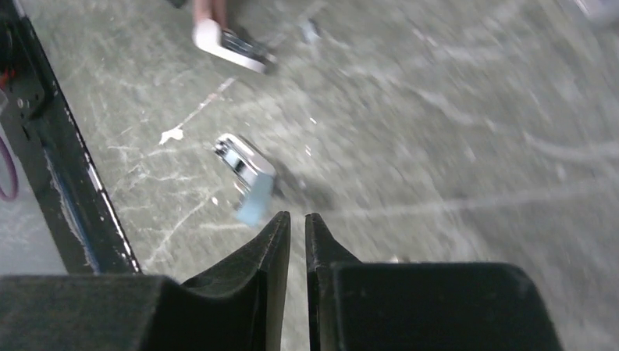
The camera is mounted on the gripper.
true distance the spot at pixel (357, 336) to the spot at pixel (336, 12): 0.277 m.
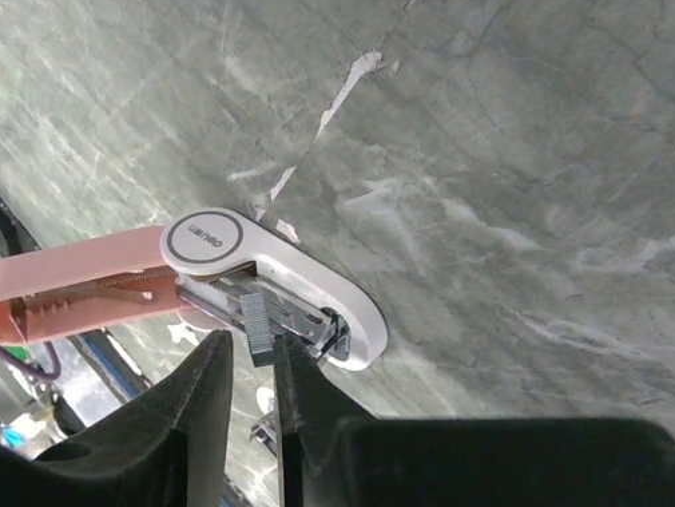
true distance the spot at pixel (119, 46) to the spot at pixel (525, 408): 0.141 m.
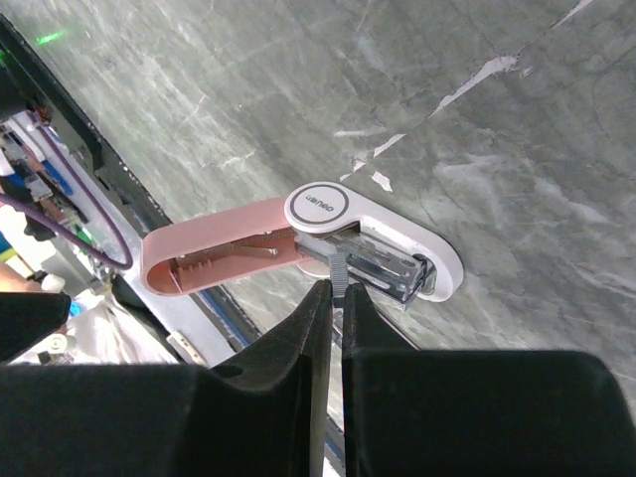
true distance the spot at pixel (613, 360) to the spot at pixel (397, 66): 0.105 m.
